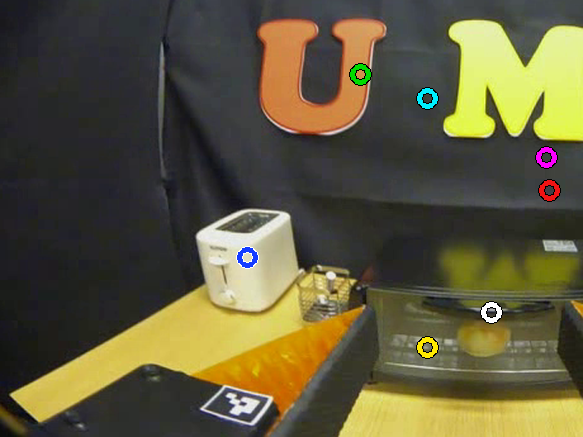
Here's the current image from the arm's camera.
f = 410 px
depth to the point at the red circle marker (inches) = 26.9
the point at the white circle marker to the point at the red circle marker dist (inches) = 19.1
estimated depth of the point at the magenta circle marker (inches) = 26.4
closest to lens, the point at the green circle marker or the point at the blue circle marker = point at the blue circle marker
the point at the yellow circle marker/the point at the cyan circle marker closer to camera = point at the yellow circle marker
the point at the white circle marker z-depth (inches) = 14.1
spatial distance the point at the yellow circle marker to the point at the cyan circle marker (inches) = 22.3
